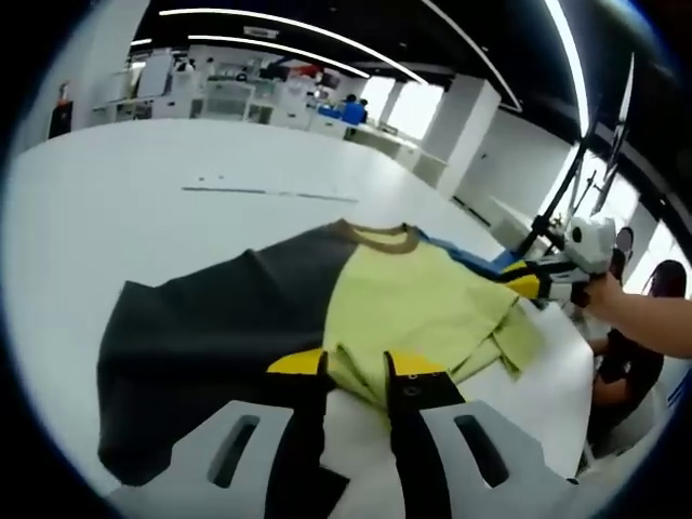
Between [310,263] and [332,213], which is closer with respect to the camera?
[310,263]

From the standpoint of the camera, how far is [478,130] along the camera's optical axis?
3.284m

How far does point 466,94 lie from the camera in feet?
9.626

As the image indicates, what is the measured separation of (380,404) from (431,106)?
18.212ft

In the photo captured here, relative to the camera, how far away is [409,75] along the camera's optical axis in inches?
163.21

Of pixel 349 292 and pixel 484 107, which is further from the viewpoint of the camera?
pixel 484 107

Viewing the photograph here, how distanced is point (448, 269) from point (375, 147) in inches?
112.74

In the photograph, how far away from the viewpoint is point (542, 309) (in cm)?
34.9

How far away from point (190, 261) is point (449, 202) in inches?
27.88

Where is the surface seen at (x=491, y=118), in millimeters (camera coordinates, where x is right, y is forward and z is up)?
(2581, 3195, 2608)

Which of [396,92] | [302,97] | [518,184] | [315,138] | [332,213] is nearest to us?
[332,213]

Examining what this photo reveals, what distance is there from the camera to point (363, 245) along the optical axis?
0.904 ft

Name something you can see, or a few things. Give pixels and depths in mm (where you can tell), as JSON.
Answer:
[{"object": "large white table", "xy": [130, 205]}, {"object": "colour-blocked T-shirt", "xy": [368, 303], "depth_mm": 205}]

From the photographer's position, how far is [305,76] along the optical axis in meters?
4.587

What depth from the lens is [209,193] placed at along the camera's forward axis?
0.824 ft

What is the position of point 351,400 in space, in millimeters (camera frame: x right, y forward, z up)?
(-2, 131, -96)

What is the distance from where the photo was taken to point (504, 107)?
3222 mm

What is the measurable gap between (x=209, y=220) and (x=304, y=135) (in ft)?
2.159
